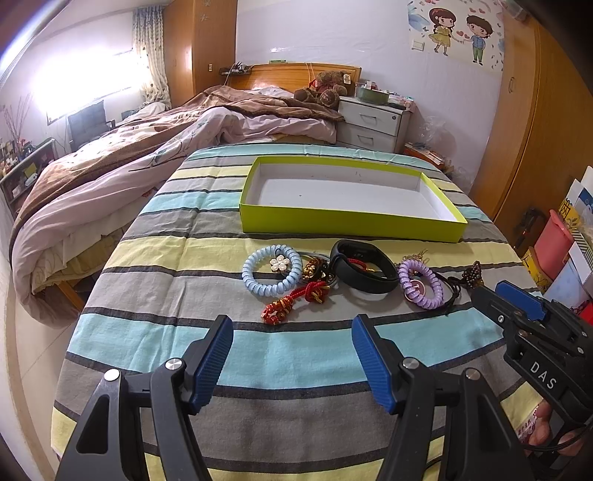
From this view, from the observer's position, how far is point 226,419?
0.11 meters

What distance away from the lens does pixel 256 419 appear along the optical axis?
11.2 cm

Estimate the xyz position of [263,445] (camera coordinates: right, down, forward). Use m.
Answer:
(-0.018, 0.110, 0.100)

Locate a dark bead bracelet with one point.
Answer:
(471, 276)

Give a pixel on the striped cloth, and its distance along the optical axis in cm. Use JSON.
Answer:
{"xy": [259, 352], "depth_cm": 14.8}

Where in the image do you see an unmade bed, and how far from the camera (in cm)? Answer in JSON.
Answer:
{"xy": [148, 148], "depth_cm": 65.8}

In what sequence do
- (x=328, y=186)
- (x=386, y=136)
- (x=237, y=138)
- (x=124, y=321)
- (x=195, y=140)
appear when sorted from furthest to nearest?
1. (x=386, y=136)
2. (x=237, y=138)
3. (x=195, y=140)
4. (x=328, y=186)
5. (x=124, y=321)

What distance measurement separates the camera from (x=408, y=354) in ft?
0.48

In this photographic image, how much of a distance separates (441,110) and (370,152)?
1350 millimetres

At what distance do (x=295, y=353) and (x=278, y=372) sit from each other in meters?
0.02

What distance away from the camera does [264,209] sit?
220 millimetres

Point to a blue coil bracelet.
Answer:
(271,270)

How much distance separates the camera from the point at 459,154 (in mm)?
1212

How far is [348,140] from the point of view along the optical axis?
126.8 cm

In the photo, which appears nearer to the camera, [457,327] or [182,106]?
[457,327]

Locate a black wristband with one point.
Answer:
[361, 266]

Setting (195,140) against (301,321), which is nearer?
(301,321)

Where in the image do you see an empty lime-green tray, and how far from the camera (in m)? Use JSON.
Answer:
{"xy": [348, 221], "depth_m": 0.229}

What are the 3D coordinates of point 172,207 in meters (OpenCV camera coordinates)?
(-0.162, -0.070, 0.267)

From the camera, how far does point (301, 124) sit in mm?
1018

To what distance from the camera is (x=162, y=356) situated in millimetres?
134

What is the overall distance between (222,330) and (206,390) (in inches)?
1.29

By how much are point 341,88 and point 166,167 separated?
1.22 m
